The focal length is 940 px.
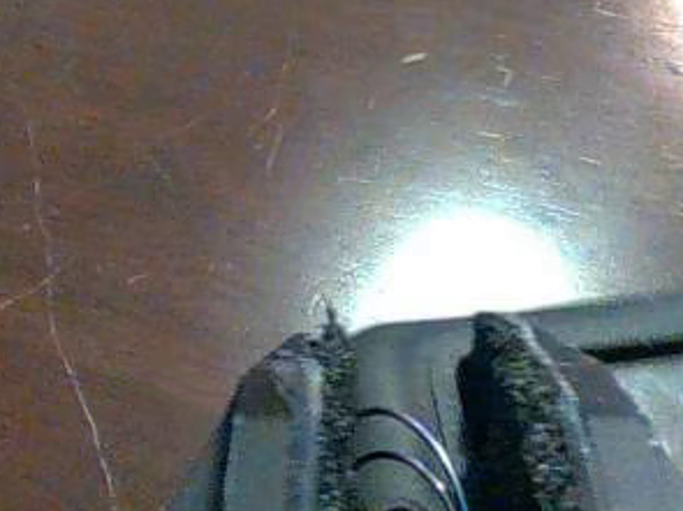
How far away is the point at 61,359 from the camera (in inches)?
4.96

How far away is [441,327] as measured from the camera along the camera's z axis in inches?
4.89

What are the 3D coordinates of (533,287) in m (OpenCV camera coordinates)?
(0.028, 0.005, 0.138)

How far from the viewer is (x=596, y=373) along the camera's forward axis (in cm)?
8.9

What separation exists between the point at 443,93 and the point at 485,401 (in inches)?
3.14

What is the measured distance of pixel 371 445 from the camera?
104 millimetres

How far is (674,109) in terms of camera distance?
0.161 m

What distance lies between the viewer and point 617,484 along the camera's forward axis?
2.93 inches

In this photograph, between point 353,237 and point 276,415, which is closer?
point 276,415

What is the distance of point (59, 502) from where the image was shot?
113mm

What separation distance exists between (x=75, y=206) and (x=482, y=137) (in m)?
0.067

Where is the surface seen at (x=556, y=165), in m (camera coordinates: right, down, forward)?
(0.035, -0.015, 0.153)

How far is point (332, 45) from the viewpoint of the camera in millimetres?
168

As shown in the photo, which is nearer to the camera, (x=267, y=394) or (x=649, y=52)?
(x=267, y=394)

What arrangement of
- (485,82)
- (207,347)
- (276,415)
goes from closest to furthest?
(276,415) < (207,347) < (485,82)

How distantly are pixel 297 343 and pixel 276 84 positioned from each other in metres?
0.078

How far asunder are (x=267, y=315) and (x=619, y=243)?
5.4 centimetres

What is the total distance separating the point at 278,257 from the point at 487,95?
0.050m

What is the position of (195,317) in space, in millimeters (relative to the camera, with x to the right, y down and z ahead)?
(-20, 9, 131)

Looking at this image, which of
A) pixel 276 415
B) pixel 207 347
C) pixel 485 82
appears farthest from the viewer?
pixel 485 82

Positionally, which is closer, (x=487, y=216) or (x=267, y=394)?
(x=267, y=394)

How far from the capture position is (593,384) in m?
0.087

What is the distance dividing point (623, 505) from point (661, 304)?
6.2cm
